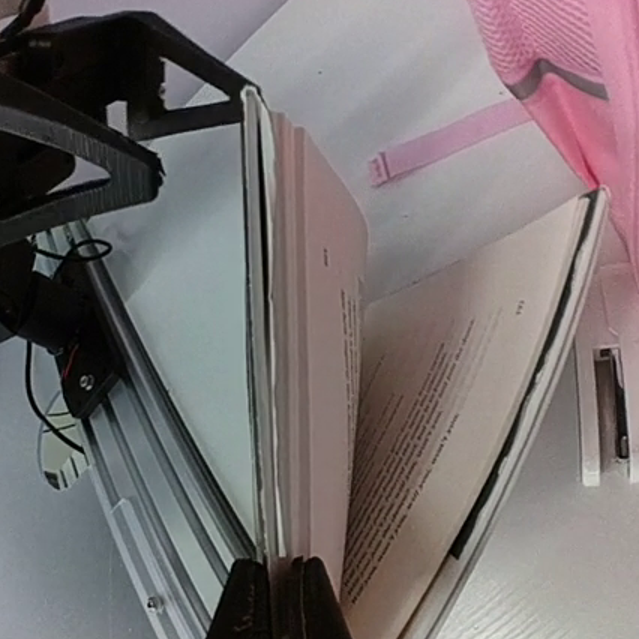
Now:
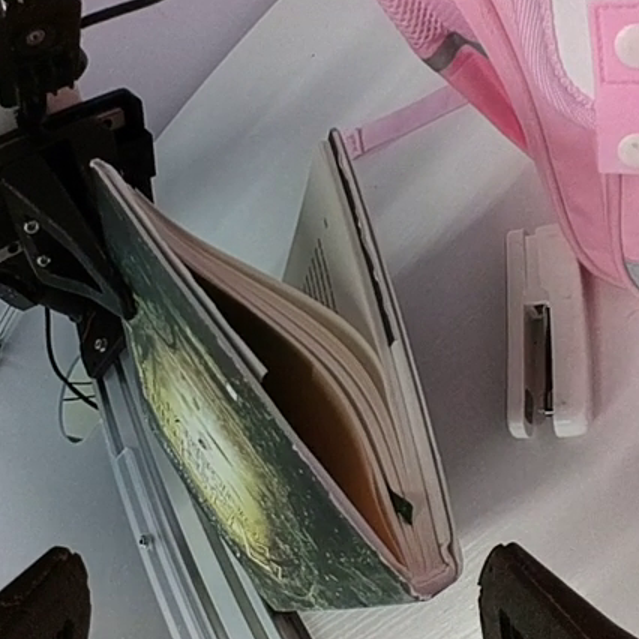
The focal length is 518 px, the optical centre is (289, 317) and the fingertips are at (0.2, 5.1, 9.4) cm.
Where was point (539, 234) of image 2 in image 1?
[602, 275]
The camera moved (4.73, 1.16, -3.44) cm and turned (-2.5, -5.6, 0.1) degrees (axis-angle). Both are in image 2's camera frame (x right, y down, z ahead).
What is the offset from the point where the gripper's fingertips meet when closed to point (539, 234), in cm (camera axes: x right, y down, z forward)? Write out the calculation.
Match in image 1: (602, 275)
Lens distortion: too large to triangulate
Depth by eye ≈ 23.6 cm
Right of the camera ≈ 12.5 cm
Down from the camera ≈ -4.2 cm
From the fingertips = (right, down, depth) − fingertips = (12.5, -4.2, 23.6) − (0.2, 5.1, 9.4) = (12.3, -9.3, 14.2) cm
Is that point where the fingertips would close? no
